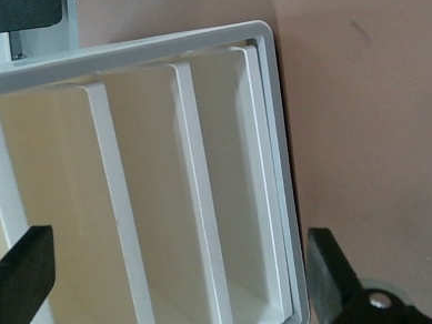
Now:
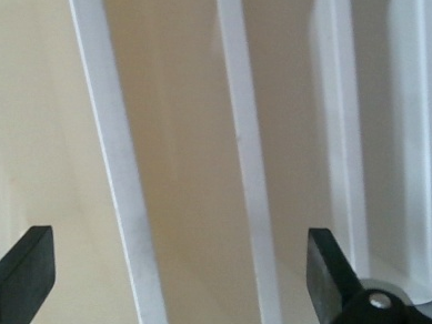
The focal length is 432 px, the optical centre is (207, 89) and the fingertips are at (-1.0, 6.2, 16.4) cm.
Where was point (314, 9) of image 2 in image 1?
[176, 115]
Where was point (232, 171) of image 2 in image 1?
[115, 245]
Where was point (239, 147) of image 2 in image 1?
[118, 228]
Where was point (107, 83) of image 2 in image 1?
[11, 201]
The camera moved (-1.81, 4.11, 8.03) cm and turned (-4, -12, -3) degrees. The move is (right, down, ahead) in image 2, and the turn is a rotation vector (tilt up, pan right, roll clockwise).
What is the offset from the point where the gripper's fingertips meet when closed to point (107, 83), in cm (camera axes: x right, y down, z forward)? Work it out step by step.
Match in image 1: (11, 201)
Lens distortion: small
With the camera's turn undone = (11, 201) rotated by (4, 12, 3) degrees = (110, 156)
Parallax in y = 156 - 83 = 73 px
Pixels from centre = 156 - 89 = 67 px
Depth = (focal length · move down - pixels from centre · move ahead) / parallax = (432 · 4.11 - 67 · 8.03) / 73 = (1775.52 - 538.01) / 73 = 1237.51 / 73 = 17.0 cm
Right of the camera = (x - centre x) · depth / focal length = (107 - 207) · 17.0 / 432 = -3.9 cm
Down from the camera = (y - centre y) · depth / focal length = (83 - 89) · 17.0 / 432 = -0.2 cm
Offset = (right, down, depth) - fingertips = (-3.9, -0.2, 17.0) - (-1.0, 6.2, 16.4) = (-2.9, -6.4, 0.6) cm
Between the fingers? no
